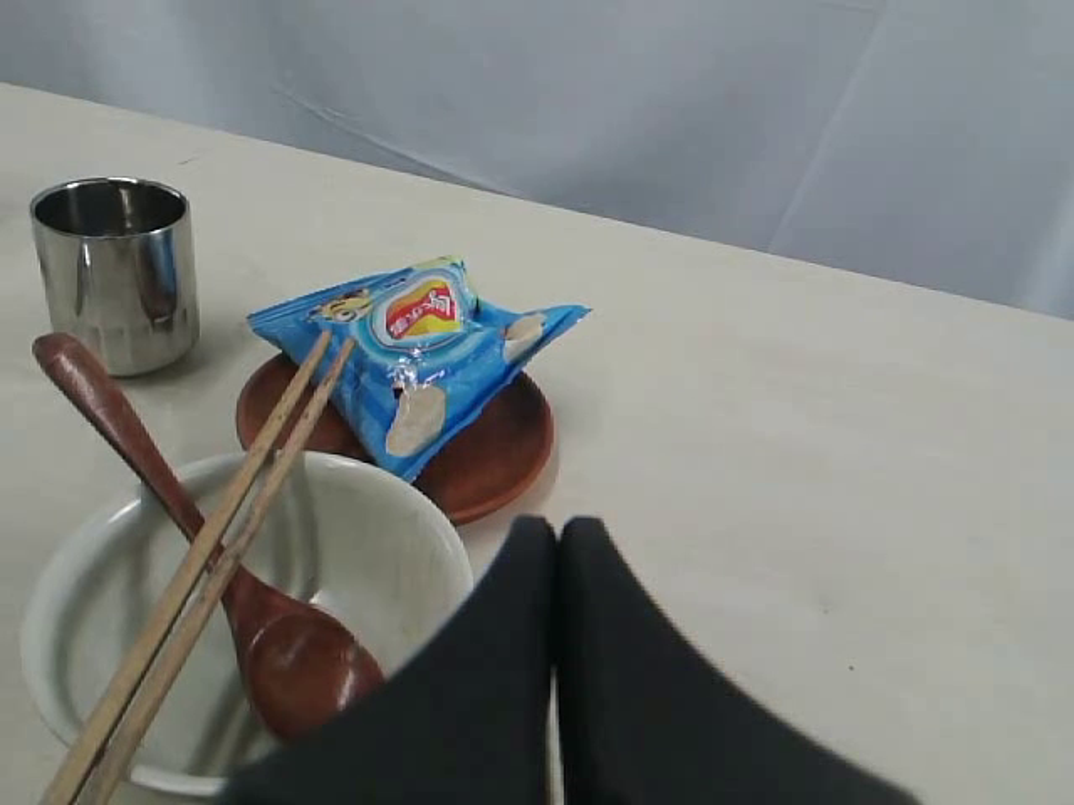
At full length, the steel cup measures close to 98 mm.
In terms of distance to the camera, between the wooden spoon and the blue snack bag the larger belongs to the blue snack bag.
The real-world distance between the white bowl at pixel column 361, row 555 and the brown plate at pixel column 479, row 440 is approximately 106 mm.
